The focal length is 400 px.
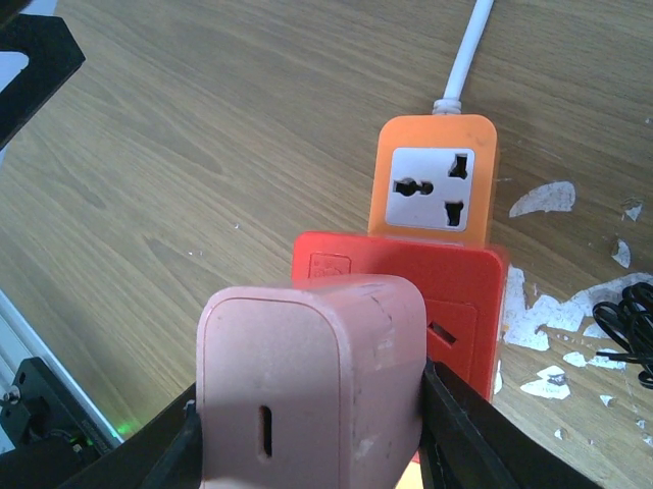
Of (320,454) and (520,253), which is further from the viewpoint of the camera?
(520,253)

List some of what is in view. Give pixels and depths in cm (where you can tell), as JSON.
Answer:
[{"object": "orange power strip", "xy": [437, 194], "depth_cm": 16.5}, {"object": "red cube adapter", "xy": [449, 295]}, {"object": "pink boxy adapter", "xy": [306, 378], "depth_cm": 6.5}]

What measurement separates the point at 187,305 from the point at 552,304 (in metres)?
0.21

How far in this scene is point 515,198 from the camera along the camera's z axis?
17.9 centimetres

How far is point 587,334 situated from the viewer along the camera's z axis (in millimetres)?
165

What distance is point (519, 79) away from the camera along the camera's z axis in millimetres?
180

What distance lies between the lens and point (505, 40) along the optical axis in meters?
0.18

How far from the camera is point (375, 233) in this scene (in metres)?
0.17

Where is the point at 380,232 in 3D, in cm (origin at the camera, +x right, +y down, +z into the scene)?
(2.3, -0.6, 17.4)

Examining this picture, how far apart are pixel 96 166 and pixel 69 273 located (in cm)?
8.9

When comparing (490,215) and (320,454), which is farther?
(490,215)

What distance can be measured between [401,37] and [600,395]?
19.0cm

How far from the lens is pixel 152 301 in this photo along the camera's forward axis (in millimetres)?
276

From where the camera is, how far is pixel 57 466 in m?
0.26

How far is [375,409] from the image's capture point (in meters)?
0.07

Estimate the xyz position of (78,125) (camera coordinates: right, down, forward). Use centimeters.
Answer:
(-20.3, -9.8, 32.1)

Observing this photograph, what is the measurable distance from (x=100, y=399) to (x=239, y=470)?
286 millimetres

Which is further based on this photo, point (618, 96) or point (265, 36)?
point (265, 36)
